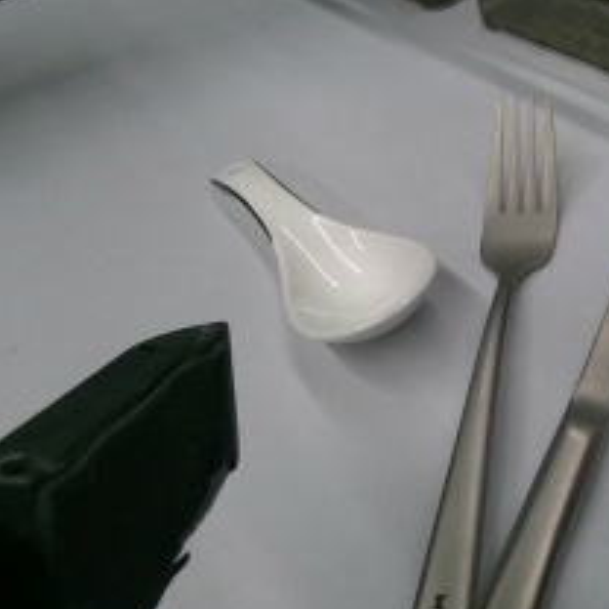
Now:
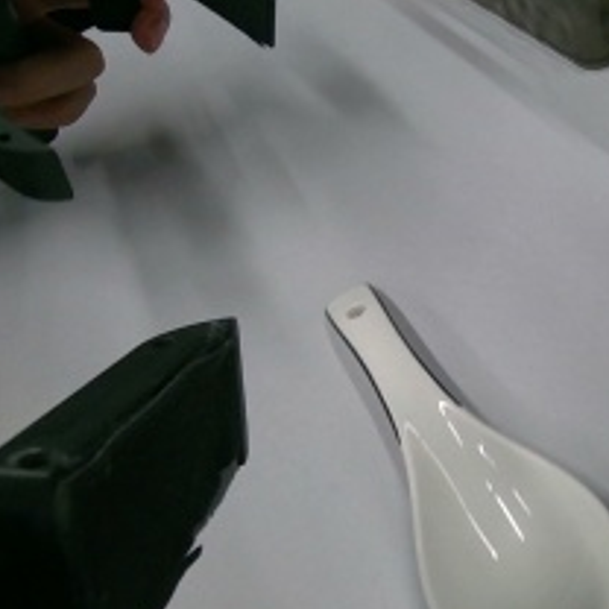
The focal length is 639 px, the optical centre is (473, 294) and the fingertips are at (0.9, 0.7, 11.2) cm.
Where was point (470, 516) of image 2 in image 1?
[322, 272]
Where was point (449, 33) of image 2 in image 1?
out of view
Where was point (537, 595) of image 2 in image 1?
[370, 300]
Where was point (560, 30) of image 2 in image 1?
out of view
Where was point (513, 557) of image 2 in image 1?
[351, 281]
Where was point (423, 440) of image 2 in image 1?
[292, 236]
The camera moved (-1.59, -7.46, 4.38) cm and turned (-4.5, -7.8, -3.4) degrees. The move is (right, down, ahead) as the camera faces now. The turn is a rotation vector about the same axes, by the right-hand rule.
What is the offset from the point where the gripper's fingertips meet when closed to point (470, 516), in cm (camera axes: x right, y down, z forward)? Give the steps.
Same point in image 1: (322, 272)
Lens distortion: small
With the camera's turn undone = (322, 272) rotated by (4.5, 7.8, 3.4) degrees = (414, 216)
Disparity in y = 216 - 516 = -300 px
Pixels from centre = 216 - 294 = -78 px
Depth = (focal length * move down - pixels from centre * move ahead) / disparity = (639 * (-7.46) - (-78) * 4.38) / (-300) = (-4766.94 - (-341.64)) / (-300) = -4425.3 / (-300) = 14.8 cm
Right of the camera = (x - centre x) * depth / focal length = (470 - 473) * 14.8 / 639 = -0.1 cm
Down from the camera = (y - centre y) * depth / focal length = (516 - 294) * 14.8 / 639 = 5.1 cm
Offset = (right, down, depth) - fingertips = (-0.1, 5.1, 14.8) - (0.9, 0.7, 11.2) = (-1.0, 4.4, 3.6) cm
Would closing now pinch that exact spot? no
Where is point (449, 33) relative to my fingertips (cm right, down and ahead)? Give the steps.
Same point in image 1: out of view, so can't triangulate
Depth by eye ≈ 31.0 cm
Right of the camera = (x - centre x) * depth / focal length = (449 - 473) * 31.0 / 639 = -1.2 cm
Down from the camera = (y - centre y) * depth / focal length = (33 - 294) * 31.0 / 639 = -12.7 cm
Offset = (right, down, depth) - fingertips = (-1.2, -12.7, 31.0) - (0.9, 0.7, 11.2) = (-2.1, -13.4, 19.8) cm
Would closing now pinch that exact spot? no
